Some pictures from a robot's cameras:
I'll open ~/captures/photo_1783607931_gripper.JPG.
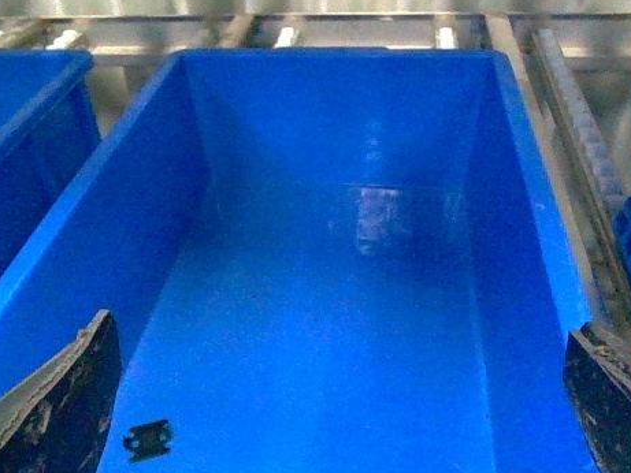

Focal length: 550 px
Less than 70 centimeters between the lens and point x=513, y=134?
Yes.

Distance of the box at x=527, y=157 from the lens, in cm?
Around 46 centimeters.

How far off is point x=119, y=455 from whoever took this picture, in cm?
Around 43 centimeters.

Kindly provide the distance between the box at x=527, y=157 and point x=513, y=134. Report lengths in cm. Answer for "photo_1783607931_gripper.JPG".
Around 4 centimeters.

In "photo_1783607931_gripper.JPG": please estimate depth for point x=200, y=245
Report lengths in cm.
Around 63 centimeters.

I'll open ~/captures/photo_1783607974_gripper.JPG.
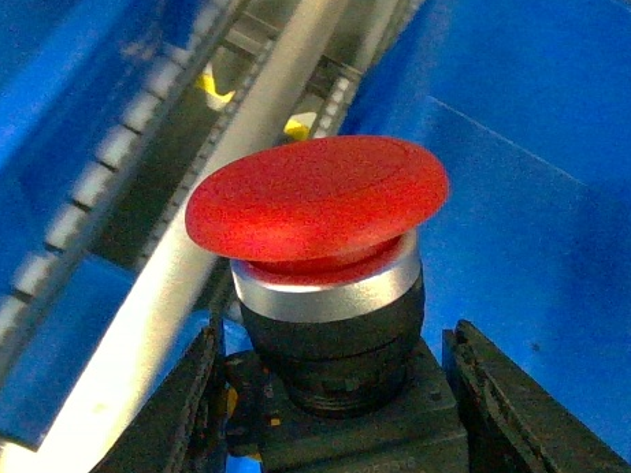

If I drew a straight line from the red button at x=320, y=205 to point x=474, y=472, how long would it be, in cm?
Around 5 centimeters.

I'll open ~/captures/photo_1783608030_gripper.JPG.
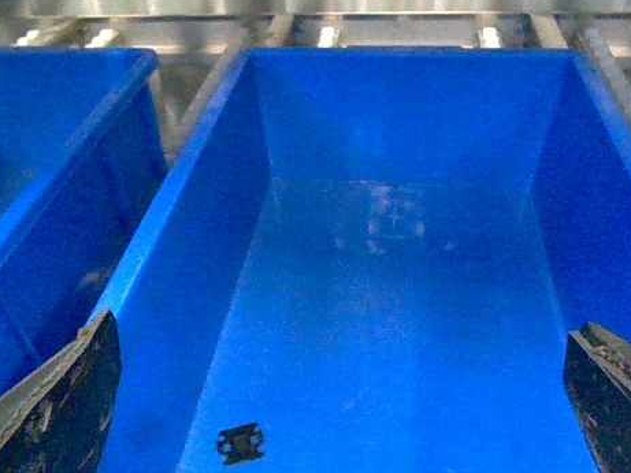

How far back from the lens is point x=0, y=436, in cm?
Around 7 centimeters.

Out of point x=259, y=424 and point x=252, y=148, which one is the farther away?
Point x=252, y=148.

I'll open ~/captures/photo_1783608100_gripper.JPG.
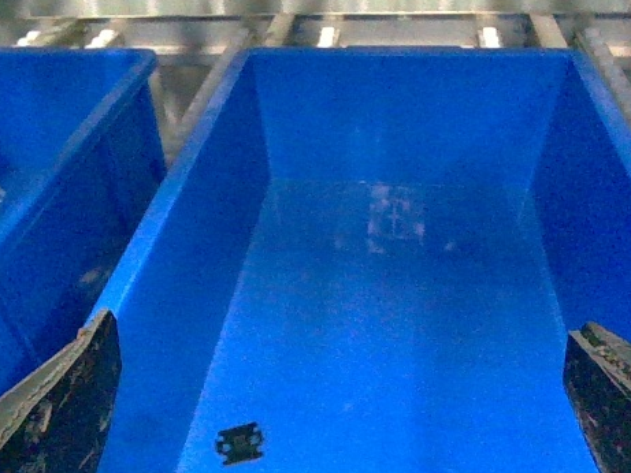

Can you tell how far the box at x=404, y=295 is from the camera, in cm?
Around 56 centimeters.

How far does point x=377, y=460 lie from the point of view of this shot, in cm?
Around 43 centimeters.

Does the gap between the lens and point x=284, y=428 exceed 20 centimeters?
Yes.

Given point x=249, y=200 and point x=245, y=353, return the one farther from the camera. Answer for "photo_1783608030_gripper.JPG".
Point x=249, y=200.

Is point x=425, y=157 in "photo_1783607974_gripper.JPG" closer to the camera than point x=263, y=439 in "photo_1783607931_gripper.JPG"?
Yes.

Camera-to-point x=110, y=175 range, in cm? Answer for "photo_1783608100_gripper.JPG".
Around 54 centimeters.

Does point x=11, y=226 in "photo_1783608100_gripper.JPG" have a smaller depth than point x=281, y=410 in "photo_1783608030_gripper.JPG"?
Yes.

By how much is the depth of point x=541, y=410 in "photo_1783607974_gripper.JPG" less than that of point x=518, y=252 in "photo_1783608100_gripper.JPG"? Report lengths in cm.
53 centimeters.

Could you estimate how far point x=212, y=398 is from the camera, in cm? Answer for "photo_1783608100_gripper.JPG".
Around 48 centimeters.

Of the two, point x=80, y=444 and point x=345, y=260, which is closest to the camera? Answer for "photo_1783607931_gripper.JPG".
Point x=80, y=444.

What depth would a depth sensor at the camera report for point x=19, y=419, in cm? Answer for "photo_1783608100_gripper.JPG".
Around 7 centimeters.

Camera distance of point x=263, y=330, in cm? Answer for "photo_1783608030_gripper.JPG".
Around 52 centimeters.

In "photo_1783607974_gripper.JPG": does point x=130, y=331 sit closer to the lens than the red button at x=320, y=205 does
No.

